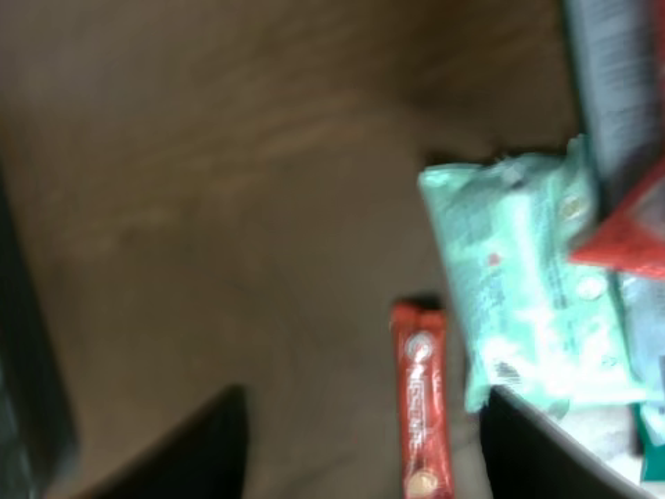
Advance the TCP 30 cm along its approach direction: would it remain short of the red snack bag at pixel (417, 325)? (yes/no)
No.
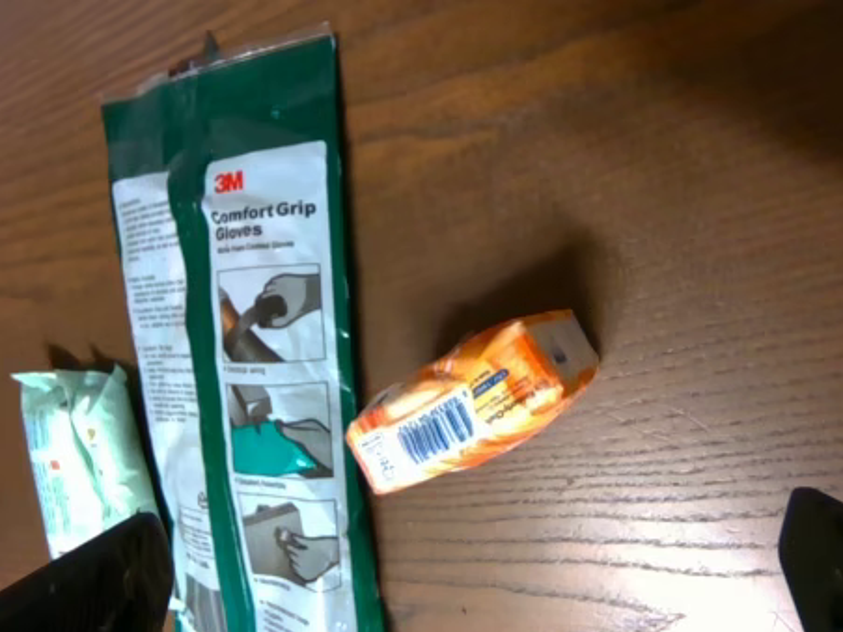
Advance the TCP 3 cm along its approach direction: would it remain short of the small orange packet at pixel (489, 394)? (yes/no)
Yes.
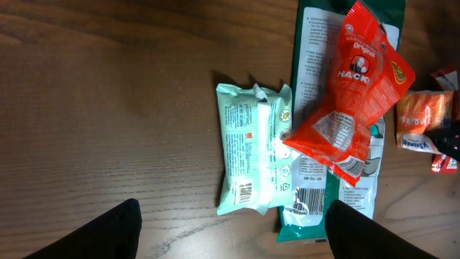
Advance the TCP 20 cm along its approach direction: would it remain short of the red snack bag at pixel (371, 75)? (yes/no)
No.
